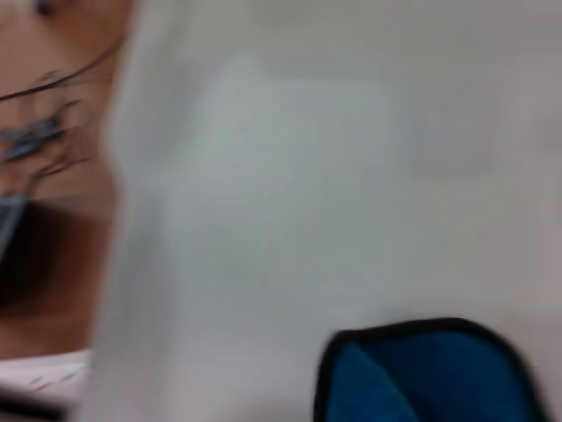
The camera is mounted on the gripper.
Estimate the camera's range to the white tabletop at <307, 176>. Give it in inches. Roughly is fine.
That's 13 inches.
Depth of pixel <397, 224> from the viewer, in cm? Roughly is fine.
Estimated at 31 centimetres.
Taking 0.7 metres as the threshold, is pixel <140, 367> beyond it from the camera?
no
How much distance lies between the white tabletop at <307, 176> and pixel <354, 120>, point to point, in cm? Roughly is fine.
Close to 5 centimetres.
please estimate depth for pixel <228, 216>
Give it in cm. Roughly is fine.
I'd say 33 centimetres.
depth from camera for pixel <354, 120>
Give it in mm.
Looks like 347 millimetres.
